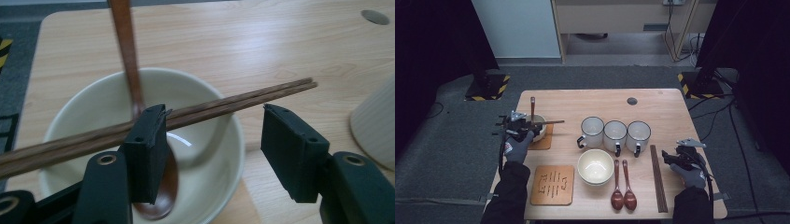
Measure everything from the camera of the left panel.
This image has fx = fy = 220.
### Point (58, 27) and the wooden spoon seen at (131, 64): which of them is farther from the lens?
The farther one is point (58, 27).

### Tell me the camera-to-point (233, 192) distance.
Depth: 12 cm.

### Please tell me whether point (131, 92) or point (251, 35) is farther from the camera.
Point (251, 35).

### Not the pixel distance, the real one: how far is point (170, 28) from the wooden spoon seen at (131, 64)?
18 cm or so.

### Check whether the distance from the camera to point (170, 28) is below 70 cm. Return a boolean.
true

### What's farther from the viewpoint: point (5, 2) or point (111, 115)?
That would be point (5, 2).

